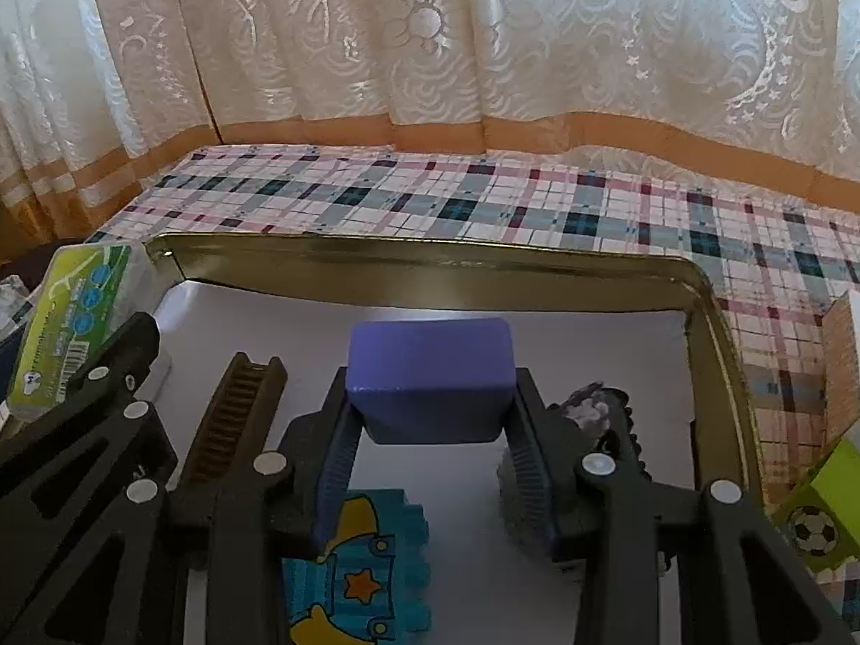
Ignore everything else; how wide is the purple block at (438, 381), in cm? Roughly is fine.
4 cm
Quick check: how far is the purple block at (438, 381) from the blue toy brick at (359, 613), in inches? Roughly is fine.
3 in
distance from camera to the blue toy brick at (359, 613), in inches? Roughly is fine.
4 in
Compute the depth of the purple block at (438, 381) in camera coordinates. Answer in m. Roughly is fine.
0.10 m
